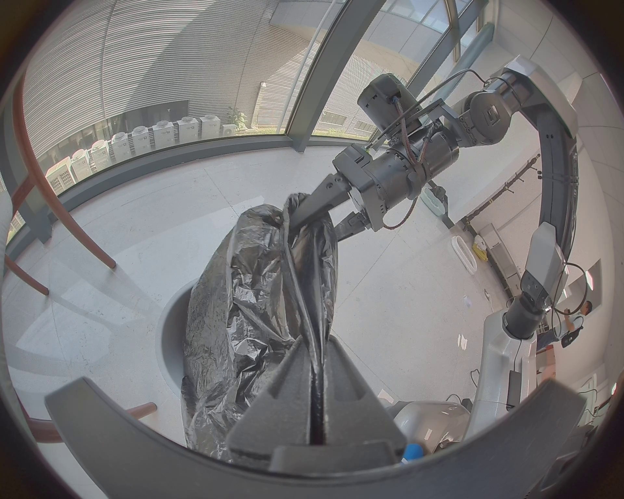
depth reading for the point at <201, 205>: 0.57 metres
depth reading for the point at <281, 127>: 0.98 metres
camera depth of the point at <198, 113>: 0.55 metres
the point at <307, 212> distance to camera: 0.16 metres
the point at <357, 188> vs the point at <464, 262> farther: The point at <464, 262>
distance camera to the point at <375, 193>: 0.16 metres
